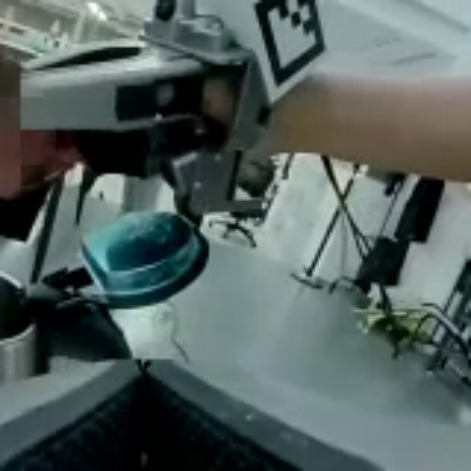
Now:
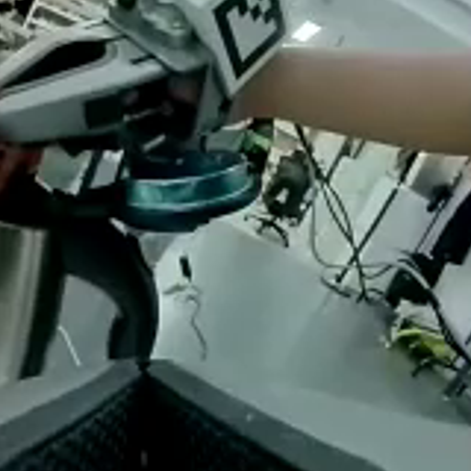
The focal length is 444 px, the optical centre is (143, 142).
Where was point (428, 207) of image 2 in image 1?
[385, 191]
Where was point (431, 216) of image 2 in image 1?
[389, 199]
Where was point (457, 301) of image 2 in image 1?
[426, 278]
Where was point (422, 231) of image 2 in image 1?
[383, 214]
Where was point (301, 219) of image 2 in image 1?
[264, 217]
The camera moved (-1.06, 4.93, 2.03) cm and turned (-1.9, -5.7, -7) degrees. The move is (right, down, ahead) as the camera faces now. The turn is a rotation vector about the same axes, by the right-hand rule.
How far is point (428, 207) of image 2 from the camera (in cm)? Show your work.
Same point in image 1: (385, 191)
Lens distortion: too large to triangulate
Estimated depth ≈ 387.5 cm
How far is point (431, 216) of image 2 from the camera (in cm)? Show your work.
Same point in image 1: (389, 199)
Lens distortion: too large to triangulate
Estimated depth ≈ 386.5 cm
